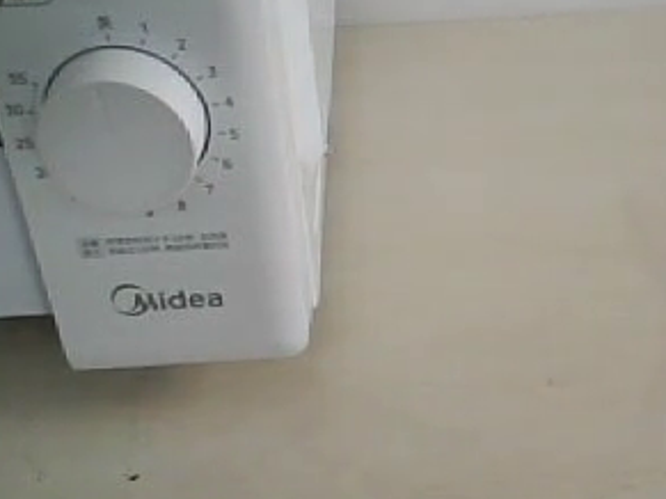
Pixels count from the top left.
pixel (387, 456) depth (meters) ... 0.378
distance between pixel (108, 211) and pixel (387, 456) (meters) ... 0.120
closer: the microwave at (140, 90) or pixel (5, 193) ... microwave at (140, 90)
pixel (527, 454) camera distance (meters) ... 0.371
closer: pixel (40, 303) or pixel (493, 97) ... pixel (40, 303)
